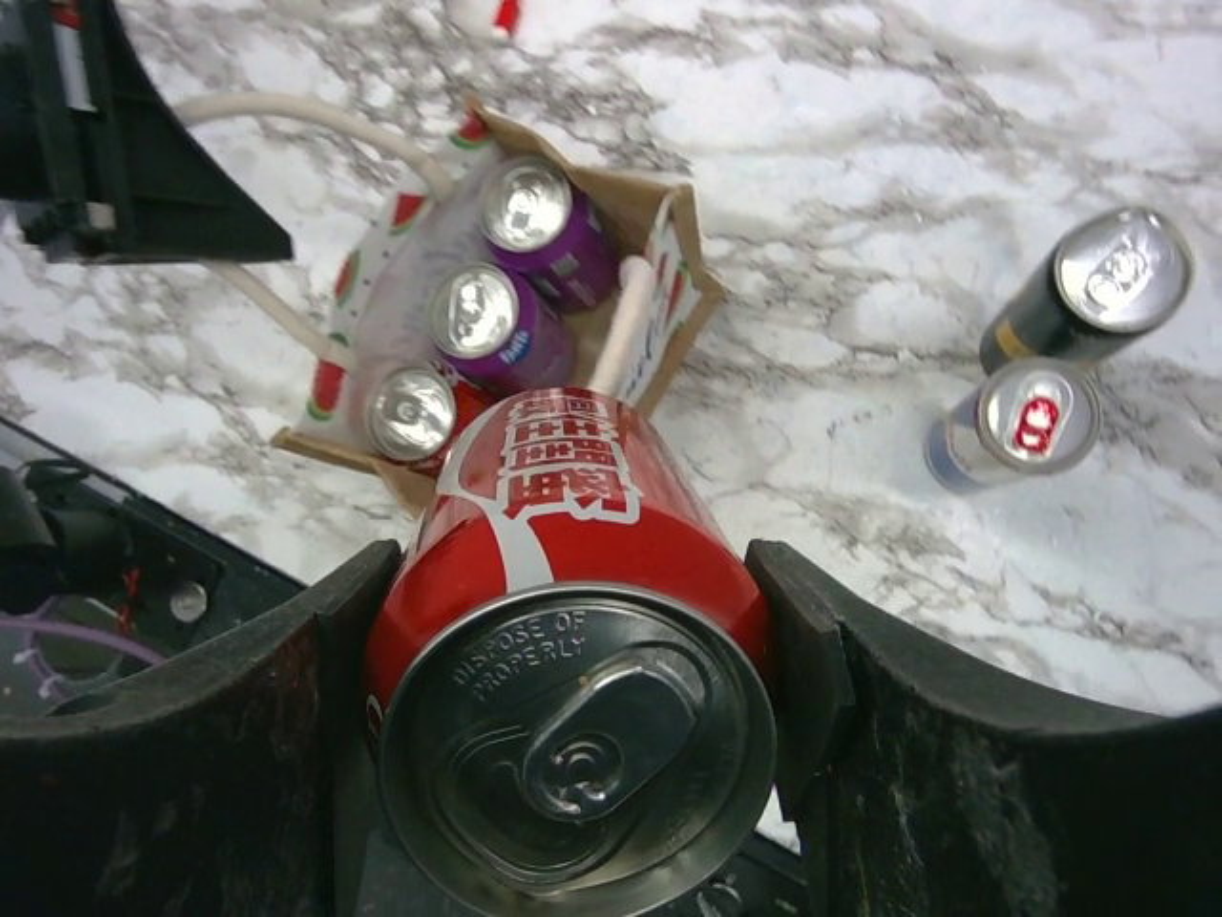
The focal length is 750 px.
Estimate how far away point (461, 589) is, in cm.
10.0
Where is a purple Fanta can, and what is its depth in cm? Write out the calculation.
Position in the image: (541, 224)
Endpoints: (491, 178), (608, 295)
Size in pixels = √((608 − 491)² + (295 − 178)²) = 165 px
Real size ≈ 9.8 cm
Depth = focal length × real size ÷ size in pixels = 750 × 9.8 ÷ 165 = 44.5 cm
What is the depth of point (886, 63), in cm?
49.7
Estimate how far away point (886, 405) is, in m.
0.47
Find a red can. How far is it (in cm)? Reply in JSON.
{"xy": [569, 711], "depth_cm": 9.6}
